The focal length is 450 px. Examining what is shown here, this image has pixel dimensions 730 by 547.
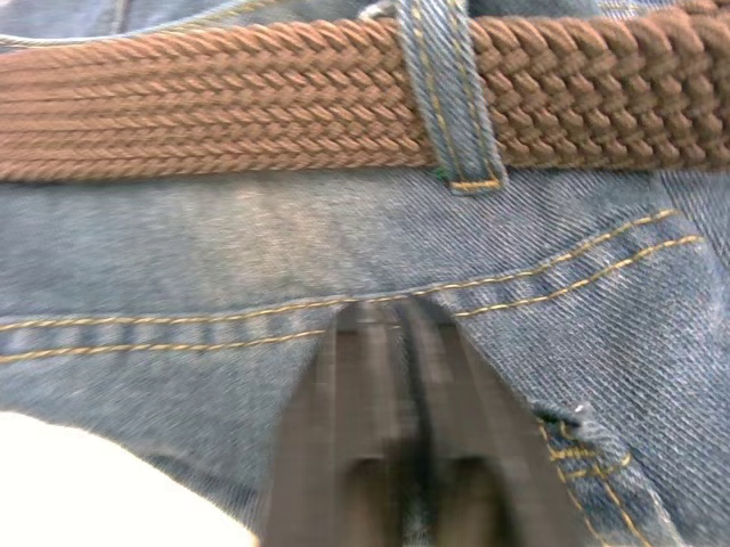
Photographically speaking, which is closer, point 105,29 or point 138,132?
point 138,132

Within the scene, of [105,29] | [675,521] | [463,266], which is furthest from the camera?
[105,29]

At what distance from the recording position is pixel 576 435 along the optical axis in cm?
7.8

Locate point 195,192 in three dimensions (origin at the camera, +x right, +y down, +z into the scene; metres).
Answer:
(-0.042, -0.020, 0.112)

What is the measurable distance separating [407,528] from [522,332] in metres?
0.04

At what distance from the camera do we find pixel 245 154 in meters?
0.10

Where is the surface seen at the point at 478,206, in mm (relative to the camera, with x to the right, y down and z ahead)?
(25, -14, 99)

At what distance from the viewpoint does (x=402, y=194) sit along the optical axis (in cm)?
10.3

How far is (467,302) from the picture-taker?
9.6 cm

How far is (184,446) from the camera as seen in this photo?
0.314 feet

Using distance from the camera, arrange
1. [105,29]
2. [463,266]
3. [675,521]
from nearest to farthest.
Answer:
[675,521] < [463,266] < [105,29]

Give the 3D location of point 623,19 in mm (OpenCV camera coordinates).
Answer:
(46, -45, 79)

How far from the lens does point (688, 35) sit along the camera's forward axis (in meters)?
0.07

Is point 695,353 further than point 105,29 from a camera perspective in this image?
No

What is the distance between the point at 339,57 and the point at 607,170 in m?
0.06

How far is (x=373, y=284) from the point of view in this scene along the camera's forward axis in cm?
10.1

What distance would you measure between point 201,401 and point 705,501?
0.315 ft

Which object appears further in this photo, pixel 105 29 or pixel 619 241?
pixel 105 29

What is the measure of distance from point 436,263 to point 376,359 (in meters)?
0.04

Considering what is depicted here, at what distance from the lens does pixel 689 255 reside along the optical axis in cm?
8.6

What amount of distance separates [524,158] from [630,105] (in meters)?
0.02

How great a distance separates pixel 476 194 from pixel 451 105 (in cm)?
2.0

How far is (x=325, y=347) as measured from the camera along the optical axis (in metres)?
0.08
